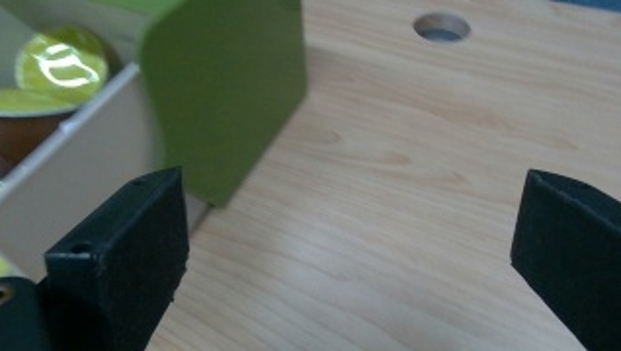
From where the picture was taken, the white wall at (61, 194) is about 15 centimeters away.
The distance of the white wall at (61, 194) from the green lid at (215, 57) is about 9 centimeters.
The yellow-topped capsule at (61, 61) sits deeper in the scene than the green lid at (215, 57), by 4 centimeters.
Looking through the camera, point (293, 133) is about 30 centimeters away.
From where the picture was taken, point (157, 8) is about 17 centimeters away.
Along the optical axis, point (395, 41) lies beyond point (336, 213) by 11 centimeters.
